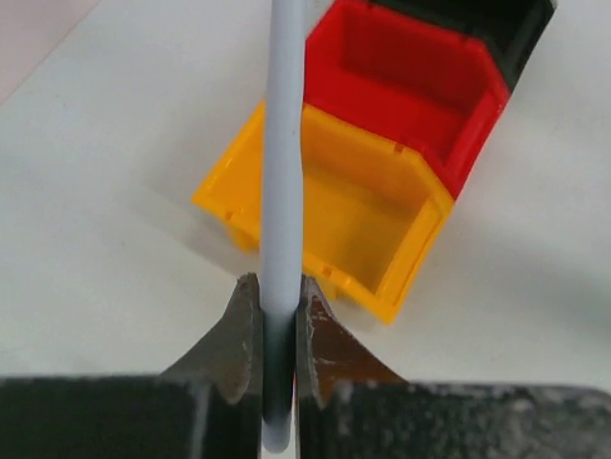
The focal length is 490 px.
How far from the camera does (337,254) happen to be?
43.6 centimetres

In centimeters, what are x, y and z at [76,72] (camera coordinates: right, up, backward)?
(-25.9, 17.7, -54.0)

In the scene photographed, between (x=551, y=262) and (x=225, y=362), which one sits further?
(x=551, y=262)

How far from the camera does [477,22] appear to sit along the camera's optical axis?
516 millimetres

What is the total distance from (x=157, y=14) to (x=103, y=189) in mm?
228

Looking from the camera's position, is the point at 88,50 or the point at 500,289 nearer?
the point at 500,289

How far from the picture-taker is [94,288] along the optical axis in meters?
0.443

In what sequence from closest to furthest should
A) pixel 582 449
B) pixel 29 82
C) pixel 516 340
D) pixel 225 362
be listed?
1. pixel 582 449
2. pixel 225 362
3. pixel 516 340
4. pixel 29 82

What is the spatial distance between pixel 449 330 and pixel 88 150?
0.392 m

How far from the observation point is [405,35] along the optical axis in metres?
0.441

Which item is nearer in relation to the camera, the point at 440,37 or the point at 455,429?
the point at 455,429

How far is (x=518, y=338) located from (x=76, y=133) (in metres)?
0.468

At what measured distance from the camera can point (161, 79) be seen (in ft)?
1.728

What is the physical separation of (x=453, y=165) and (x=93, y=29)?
43.9 centimetres

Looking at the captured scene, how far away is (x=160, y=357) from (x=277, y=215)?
0.346 metres

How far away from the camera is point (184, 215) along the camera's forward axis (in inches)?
18.28

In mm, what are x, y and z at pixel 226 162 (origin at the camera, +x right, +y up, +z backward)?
(-64, 54, -394)

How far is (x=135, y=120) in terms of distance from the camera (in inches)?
20.05

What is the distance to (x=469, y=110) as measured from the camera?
47.0 cm

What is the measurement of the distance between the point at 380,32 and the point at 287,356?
0.405 metres

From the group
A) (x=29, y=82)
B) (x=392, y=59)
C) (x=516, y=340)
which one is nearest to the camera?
(x=516, y=340)

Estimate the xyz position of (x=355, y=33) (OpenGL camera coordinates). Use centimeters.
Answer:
(4.7, 18.7, -46.7)

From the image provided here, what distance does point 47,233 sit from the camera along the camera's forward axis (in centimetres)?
46.7
